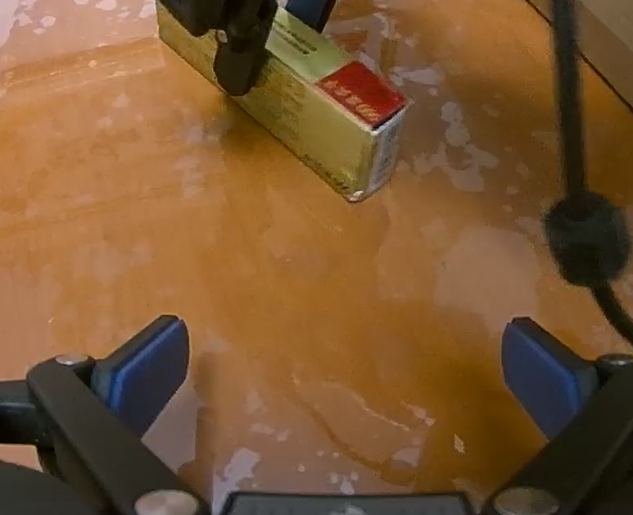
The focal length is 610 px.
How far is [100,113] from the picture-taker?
0.812 ft

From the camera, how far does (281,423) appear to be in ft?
0.61

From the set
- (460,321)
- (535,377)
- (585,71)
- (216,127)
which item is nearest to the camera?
(535,377)

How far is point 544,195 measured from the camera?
23.7 cm

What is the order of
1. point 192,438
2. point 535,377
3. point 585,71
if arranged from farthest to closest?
point 585,71
point 192,438
point 535,377

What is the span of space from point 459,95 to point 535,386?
0.565 feet

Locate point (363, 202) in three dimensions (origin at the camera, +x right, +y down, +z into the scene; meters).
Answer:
(0.018, -0.021, 0.230)

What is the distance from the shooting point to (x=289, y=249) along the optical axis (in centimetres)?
21.8

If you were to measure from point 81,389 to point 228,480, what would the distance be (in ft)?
0.31

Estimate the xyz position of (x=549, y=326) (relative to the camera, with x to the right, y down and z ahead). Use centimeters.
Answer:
(8.2, 2.6, 20.6)

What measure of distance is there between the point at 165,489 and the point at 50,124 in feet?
0.71

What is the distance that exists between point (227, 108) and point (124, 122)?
0.146 feet

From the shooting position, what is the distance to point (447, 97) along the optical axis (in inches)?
10.33

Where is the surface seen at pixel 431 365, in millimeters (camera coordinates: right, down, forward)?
(37, 36, 198)

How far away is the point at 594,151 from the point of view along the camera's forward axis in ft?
0.82

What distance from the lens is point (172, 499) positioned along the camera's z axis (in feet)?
0.22

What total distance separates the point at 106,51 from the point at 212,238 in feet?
0.40

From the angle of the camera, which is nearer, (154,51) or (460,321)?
(460,321)

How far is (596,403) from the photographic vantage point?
3.28 inches

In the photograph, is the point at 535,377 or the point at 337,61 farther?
the point at 337,61

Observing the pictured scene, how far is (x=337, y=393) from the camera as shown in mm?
192

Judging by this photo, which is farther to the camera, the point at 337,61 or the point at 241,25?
the point at 337,61

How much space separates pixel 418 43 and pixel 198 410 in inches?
7.80
